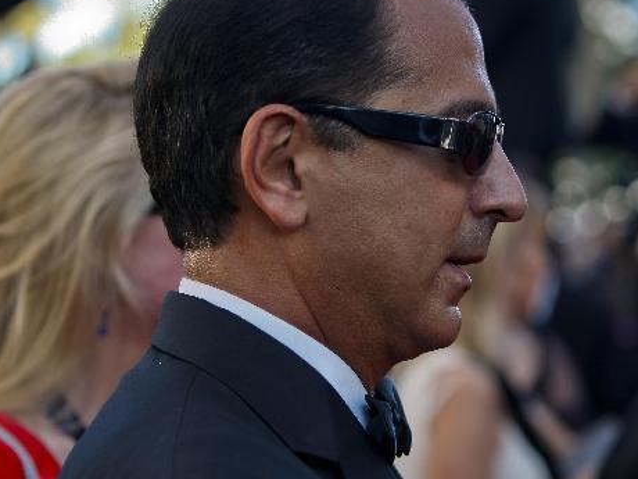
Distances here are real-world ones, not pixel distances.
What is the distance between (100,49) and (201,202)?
47.7ft

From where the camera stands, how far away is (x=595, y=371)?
25.7 feet

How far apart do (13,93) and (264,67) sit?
115 centimetres

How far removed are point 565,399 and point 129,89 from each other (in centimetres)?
441

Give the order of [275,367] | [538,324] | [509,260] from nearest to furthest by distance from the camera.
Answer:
[275,367] < [509,260] < [538,324]

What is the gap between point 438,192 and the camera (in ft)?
5.56

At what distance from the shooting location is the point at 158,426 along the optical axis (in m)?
1.52

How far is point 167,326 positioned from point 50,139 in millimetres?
993

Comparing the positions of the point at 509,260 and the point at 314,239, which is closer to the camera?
the point at 314,239

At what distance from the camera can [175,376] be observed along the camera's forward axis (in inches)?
63.1

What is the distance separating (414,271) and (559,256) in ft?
25.7

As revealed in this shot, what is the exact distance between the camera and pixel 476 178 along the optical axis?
5.67ft

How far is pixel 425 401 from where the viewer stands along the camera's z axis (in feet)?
13.2

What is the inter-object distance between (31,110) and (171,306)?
40.4 inches

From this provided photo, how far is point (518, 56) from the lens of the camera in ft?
25.2

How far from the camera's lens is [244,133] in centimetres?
162

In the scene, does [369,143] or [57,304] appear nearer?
[369,143]

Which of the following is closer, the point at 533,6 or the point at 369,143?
the point at 369,143

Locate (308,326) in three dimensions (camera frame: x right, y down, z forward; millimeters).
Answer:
(-12, 102, 1674)

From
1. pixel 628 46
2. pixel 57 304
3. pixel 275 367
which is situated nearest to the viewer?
pixel 275 367

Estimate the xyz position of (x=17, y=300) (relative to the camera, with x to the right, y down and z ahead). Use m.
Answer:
(-0.53, 0.11, 2.53)

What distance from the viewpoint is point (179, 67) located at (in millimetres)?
1662

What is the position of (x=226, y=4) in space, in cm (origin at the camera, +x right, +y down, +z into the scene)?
(-10, -26, 162)
